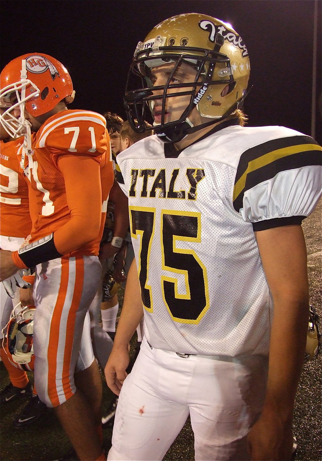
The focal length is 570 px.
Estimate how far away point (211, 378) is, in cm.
136.9
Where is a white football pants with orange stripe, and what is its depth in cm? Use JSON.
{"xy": [62, 323], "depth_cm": 185.4}
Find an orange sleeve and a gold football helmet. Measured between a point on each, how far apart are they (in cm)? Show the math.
Orange sleeve: at (79, 203), depth ≈ 175.9 cm
Gold football helmet: at (209, 67), depth ≈ 141.6 cm
Difference across the image ≈ 48.6 cm
Depth difference = 175.9 − 141.6 = 34.3 cm
Straight-line distance = √(difference across the image² + depth difference²) = √(48.6² + 34.3²) = 59.5 cm
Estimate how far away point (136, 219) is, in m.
1.483
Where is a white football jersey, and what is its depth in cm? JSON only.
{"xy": [214, 232], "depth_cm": 133.2}
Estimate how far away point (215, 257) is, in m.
1.339
